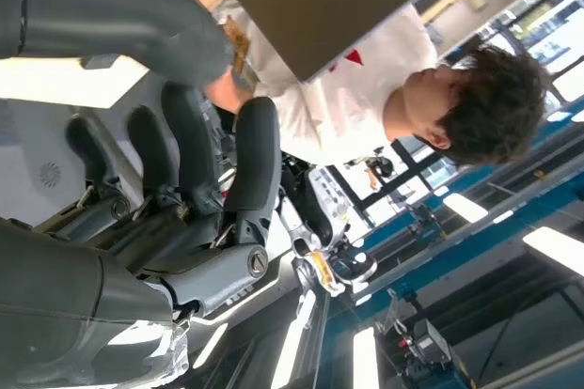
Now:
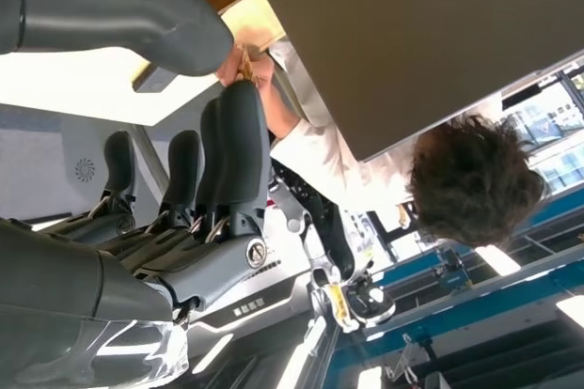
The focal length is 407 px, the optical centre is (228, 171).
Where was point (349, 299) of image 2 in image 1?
[332, 264]
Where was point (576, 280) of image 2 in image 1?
[537, 215]
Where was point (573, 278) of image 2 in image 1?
[534, 214]
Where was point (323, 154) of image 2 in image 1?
[287, 114]
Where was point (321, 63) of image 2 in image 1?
out of view
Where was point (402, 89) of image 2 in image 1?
[333, 9]
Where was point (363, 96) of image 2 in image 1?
[299, 21]
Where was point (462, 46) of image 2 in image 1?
out of view
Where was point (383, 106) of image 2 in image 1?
[318, 28]
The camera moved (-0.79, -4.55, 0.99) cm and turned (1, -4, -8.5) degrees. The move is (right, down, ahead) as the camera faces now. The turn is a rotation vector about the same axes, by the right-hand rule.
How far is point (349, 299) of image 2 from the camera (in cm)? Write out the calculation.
Same point in image 1: (332, 264)
Lens distortion: small
Corrected for the turn = (332, 264) rotated by (-1, 4, 8.5) degrees = (347, 290)
Disparity in y = 290 - 299 = -9 px, too small to triangulate
Estimated depth ≈ 213.7 cm
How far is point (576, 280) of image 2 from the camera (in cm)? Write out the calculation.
Same point in image 1: (537, 215)
Lens distortion: small
Corrected for the turn = (537, 215) rotated by (-1, 4, 8.5) degrees = (574, 275)
Disparity in y = 275 - 280 = -5 px, too small to triangulate
Estimated depth ≈ 386.2 cm
